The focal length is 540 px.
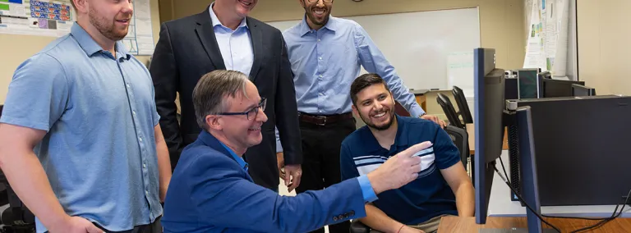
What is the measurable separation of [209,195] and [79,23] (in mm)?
721

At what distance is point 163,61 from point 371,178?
1.14m

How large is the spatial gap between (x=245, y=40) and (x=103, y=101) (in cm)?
81

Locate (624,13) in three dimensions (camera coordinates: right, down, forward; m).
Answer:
(1.56, -0.52, 2.71)

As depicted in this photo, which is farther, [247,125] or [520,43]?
[520,43]

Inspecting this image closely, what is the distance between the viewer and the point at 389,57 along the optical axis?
25.2 ft

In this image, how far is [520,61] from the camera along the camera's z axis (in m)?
7.31

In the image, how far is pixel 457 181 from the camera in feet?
7.06

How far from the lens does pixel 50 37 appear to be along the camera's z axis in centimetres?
514

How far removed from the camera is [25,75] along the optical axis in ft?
4.58

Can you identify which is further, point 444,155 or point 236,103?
point 444,155

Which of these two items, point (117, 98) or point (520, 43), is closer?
point (117, 98)

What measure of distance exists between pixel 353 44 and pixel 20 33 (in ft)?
11.3

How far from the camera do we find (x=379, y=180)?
1270 millimetres

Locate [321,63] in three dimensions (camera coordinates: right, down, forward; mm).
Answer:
(33, -285, 2885)

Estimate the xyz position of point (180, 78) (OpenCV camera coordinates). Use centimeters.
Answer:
(-54, -15, 214)

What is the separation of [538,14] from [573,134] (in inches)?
171

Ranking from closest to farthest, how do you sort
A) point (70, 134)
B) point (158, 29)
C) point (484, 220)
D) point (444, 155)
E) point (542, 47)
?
point (484, 220) < point (70, 134) < point (444, 155) < point (542, 47) < point (158, 29)

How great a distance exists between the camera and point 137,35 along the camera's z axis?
21.0 feet

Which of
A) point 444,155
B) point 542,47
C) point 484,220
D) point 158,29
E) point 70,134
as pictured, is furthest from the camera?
point 158,29

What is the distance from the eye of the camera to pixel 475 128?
1.15m

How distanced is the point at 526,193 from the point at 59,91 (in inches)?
48.5

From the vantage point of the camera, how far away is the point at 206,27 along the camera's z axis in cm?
214
